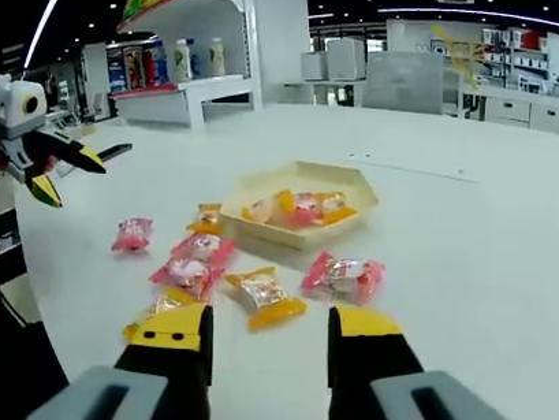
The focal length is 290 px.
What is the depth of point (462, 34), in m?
5.170
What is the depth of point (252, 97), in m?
1.259
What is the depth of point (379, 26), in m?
5.619
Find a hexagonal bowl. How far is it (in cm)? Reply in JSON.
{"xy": [300, 175], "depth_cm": 47.8}
